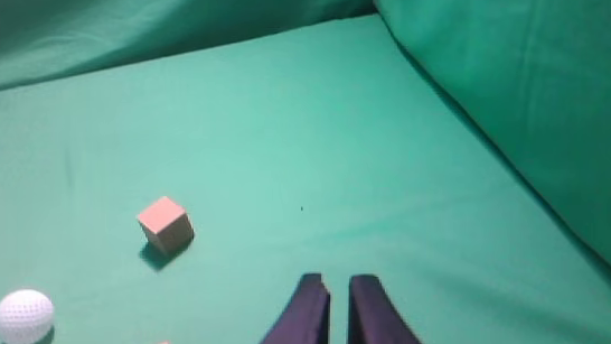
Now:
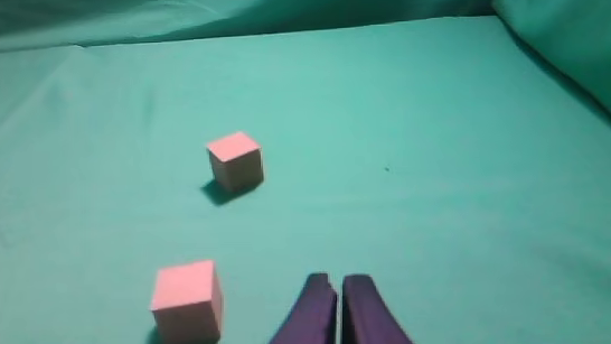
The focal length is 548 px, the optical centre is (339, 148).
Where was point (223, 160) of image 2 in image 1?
[155, 232]
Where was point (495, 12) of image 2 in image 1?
[377, 10]
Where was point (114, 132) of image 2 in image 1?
[39, 202]
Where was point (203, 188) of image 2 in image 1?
[140, 254]
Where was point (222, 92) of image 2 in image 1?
[135, 139]
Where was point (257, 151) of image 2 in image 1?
[185, 215]
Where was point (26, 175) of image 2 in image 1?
out of view
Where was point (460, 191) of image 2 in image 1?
[363, 221]
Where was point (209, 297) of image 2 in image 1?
out of view
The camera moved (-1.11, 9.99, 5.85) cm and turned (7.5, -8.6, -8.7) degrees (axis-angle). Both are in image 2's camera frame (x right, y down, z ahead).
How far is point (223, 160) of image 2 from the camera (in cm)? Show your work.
In image 1: (155, 232)
Lens distortion: small
Corrected for the turn = (155, 232) rotated by (-7.5, 8.6, 8.7) degrees = (223, 280)
Parallax in y = 280 - 160 = 120 px
Pixels from centre = 280 - 148 = 132 px
Depth = (focal length * move down - pixels from centre * move ahead) / parallax = (548 * 9.99 - 132 * 5.85) / 120 = (5474.52 - 772.2) / 120 = 4702.32 / 120 = 39.2 cm
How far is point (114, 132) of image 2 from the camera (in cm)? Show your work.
In image 1: (39, 202)
Lens distortion: small
Corrected for the turn = (39, 202) rotated by (-7.5, 8.6, 8.7) degrees = (125, 231)
Parallax in y = 231 - 132 = 99 px
Pixels from centre = 231 - 148 = 83 px
Depth = (focal length * move down - pixels from centre * move ahead) / parallax = (548 * 9.99 - 83 * 5.85) / 99 = (5474.52 - 485.55) / 99 = 4988.97 / 99 = 50.4 cm
